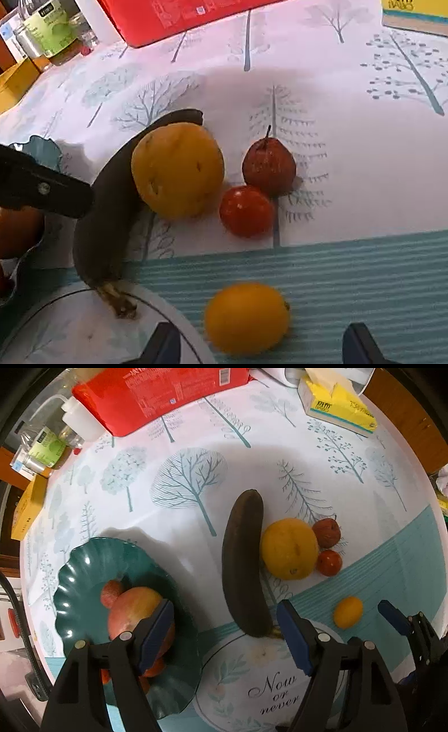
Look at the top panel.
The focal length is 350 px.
the small orange near (247, 316) depth value: 0.13m.
pixel (67, 248) or pixel (60, 342) farther away: Pixel (67, 248).
d_depth(pixel (37, 317), pixel (107, 338)): 0.03m.
nearer of pixel (113, 337) and pixel (103, 193): Pixel (113, 337).
camera range to pixel (326, 182): 0.19m.
3D dist the small orange near (247, 316) to pixel (107, 338): 0.10m.
distance pixel (326, 182) to pixel (60, 342): 0.19m.
Euclidean pixel (37, 317)–pixel (67, 248): 0.05m.
